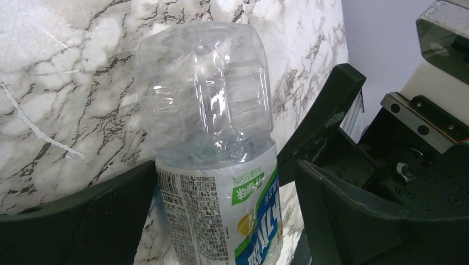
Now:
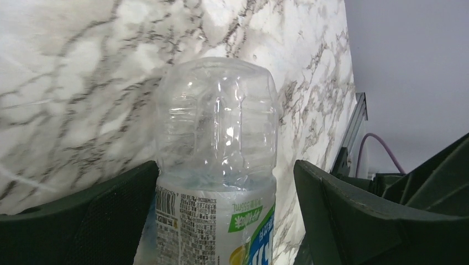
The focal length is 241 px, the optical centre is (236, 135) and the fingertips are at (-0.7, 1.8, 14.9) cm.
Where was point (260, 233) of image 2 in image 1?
[265, 197]
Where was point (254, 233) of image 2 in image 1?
[258, 199]
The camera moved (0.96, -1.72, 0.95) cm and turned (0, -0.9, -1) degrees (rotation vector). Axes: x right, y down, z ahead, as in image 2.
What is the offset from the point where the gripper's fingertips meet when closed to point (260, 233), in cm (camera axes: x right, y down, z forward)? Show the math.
In image 1: (265, 197)
Lens distortion: small
Corrected for the turn = (265, 197) rotated by (0, 0.9, 1) degrees = (268, 198)
Parallax in y = 198 - 233 = -35 px
Pixels from centre = 198 - 135 = 63 px
Depth = (focal length · move down - pixels from centre · move ahead) / parallax = (241 · (-1.72) - 63 · 0.95) / (-35) = (-414.52 - 59.85) / (-35) = -474.37 / (-35) = 13.6 cm
Right of the camera = (x - centre x) · depth / focal length = (260 - 236) · 13.6 / 241 = 1.4 cm
Down from the camera = (y - centre y) · depth / focal length = (233 - 135) · 13.6 / 241 = 5.5 cm
Offset = (right, down, depth) - fingertips = (1.4, 5.5, 13.6) - (-0.7, 1.8, 14.9) = (2.1, 3.7, -1.3) cm
Would the fingertips close on that exact spot? maybe
